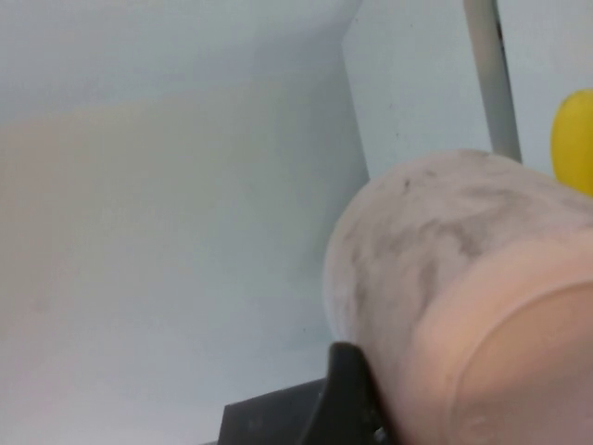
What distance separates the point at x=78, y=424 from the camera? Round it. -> Roughly 4 feet
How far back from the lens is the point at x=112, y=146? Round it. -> Roughly 4 feet
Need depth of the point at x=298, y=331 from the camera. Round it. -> Roughly 4 feet
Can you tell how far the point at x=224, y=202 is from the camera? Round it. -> Roughly 4 feet
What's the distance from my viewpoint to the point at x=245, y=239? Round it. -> Roughly 4 feet
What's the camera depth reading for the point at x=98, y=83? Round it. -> Roughly 4 feet
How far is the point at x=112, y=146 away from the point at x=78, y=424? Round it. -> Roughly 2 feet
